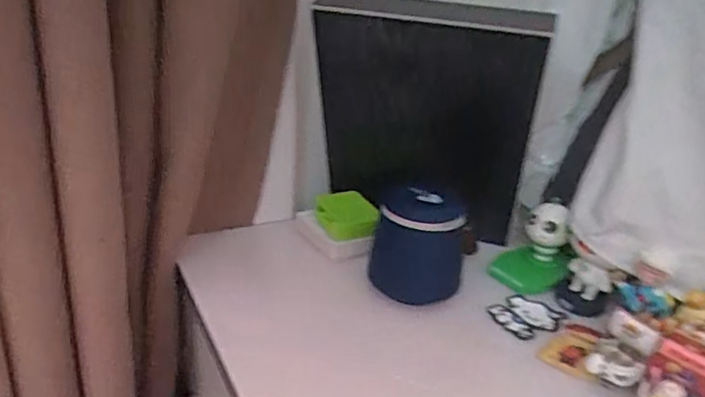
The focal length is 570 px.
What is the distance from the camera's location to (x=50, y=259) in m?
0.466

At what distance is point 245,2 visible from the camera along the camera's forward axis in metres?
0.351

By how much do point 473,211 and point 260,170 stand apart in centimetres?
26.1

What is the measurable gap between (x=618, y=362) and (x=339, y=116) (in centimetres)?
45.5

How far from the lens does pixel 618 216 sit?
1.671 feet

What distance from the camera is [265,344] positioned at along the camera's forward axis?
1.630 ft

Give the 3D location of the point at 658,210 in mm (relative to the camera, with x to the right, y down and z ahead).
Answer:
(266, 11, 496)

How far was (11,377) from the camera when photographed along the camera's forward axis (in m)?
0.478

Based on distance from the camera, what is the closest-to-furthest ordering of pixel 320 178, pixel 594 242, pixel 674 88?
pixel 674 88
pixel 594 242
pixel 320 178

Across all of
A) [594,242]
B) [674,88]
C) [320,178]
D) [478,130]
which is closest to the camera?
[674,88]

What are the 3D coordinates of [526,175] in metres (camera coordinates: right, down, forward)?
(0.192, -0.025, 0.631)

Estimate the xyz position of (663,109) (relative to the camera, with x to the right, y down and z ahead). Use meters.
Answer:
(0.254, -0.073, 0.466)

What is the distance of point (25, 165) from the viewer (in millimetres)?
417

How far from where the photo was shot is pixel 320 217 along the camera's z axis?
62.7cm

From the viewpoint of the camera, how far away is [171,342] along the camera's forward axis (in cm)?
62.7

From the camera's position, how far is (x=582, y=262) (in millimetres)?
563

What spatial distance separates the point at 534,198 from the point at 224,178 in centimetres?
38.3

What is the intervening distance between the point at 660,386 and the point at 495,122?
0.283 metres

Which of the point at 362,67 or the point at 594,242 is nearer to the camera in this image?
the point at 594,242

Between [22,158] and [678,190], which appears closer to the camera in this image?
[22,158]

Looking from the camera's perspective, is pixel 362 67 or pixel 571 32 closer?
pixel 571 32

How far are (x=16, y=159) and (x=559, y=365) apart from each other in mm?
456

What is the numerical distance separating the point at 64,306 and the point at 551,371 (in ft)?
1.386
